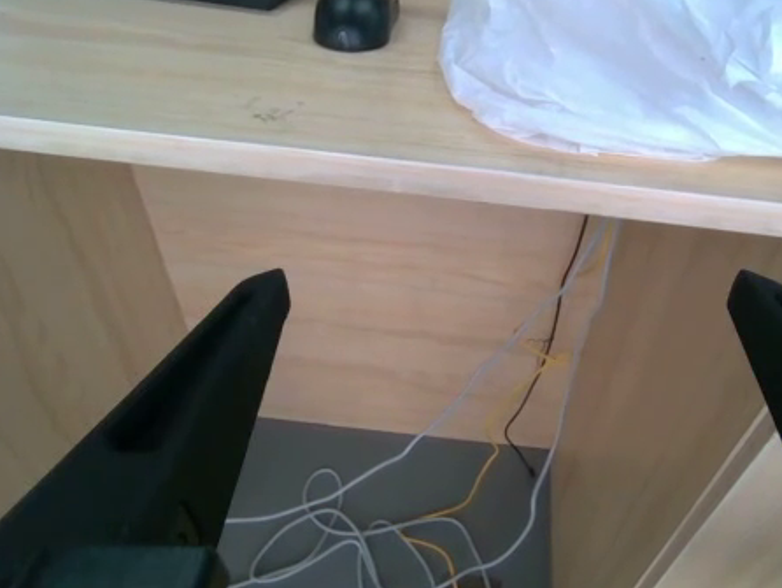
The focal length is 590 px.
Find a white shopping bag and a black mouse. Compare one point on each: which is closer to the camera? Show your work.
White shopping bag: at (702, 64), depth ≈ 25.6 cm
Black mouse: at (355, 11), depth ≈ 37.1 cm
Depths: 25.6 < 37.1
Closer to the camera: white shopping bag
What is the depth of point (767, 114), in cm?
26.9
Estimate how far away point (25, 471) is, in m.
0.736
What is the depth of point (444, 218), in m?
0.858
